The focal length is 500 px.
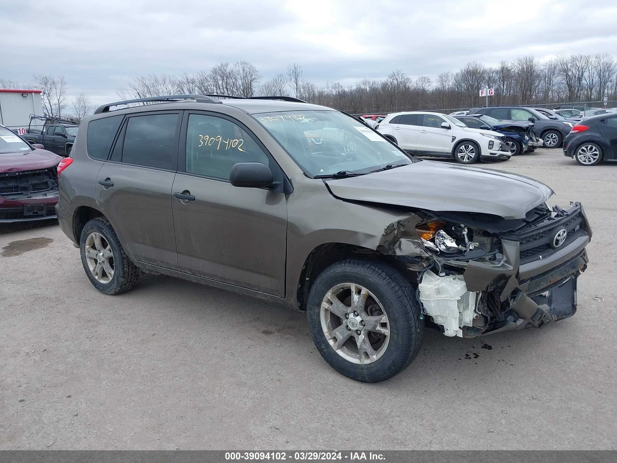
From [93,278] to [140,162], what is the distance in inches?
59.4

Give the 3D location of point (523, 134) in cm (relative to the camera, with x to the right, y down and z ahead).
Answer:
(758, -344, 1772)

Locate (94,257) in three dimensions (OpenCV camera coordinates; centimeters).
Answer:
(-224, 27, 526)

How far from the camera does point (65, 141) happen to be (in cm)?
1753

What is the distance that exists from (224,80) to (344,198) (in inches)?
1433

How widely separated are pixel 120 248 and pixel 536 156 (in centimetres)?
1601

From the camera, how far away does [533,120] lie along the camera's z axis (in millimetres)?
19016

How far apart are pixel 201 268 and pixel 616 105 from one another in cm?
4044

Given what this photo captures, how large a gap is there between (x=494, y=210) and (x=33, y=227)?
8175 millimetres

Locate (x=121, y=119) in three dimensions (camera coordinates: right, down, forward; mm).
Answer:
(-1843, -1101, 4934)

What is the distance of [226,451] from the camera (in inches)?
110

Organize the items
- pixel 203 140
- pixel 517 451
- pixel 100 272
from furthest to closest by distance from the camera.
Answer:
pixel 100 272, pixel 203 140, pixel 517 451

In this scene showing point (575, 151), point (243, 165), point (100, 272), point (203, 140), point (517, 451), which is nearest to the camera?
point (517, 451)

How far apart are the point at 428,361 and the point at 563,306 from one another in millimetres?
1110

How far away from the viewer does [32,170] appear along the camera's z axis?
824 cm

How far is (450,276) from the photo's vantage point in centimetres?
306

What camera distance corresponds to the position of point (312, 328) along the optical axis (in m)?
3.58

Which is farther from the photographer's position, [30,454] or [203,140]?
[203,140]

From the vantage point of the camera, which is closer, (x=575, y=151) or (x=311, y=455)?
(x=311, y=455)

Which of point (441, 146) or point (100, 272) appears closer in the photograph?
point (100, 272)

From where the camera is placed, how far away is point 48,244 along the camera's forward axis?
7453 millimetres

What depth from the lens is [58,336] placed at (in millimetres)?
4324

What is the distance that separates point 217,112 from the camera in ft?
13.5
